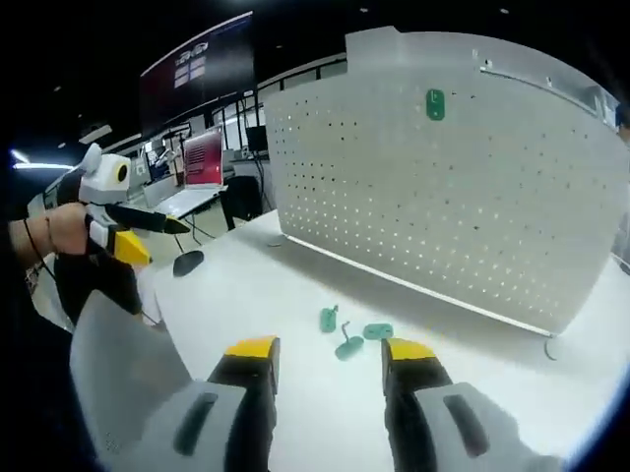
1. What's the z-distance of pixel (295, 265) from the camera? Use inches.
~18.0 in
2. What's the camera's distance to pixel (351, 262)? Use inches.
~17.8 in
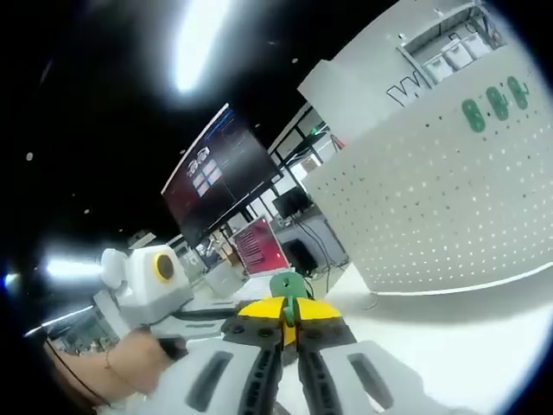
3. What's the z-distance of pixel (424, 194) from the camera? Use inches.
~9.2 in
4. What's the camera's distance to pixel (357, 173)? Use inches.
~12.2 in
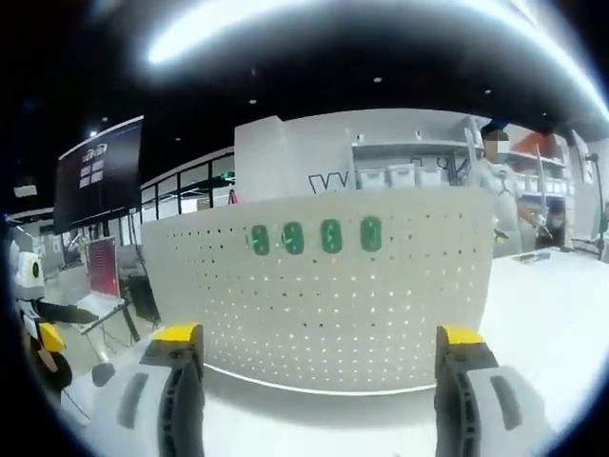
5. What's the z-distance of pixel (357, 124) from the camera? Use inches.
~100.1 in
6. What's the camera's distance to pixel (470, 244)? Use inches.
~8.9 in
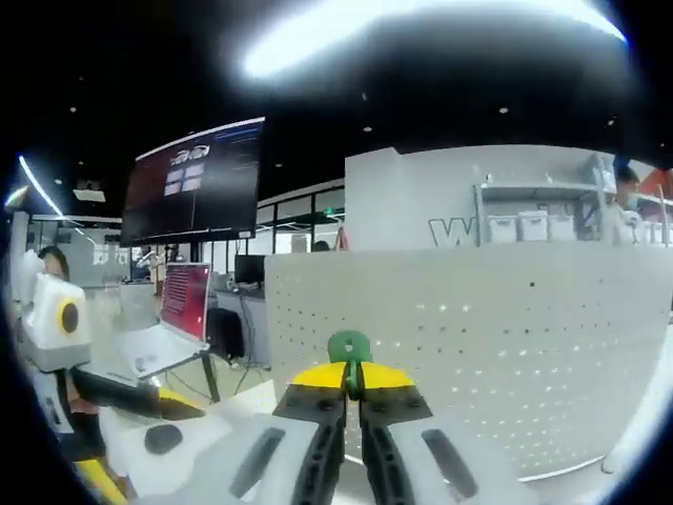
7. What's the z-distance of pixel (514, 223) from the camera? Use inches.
~64.2 in
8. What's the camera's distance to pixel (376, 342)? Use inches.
~10.5 in
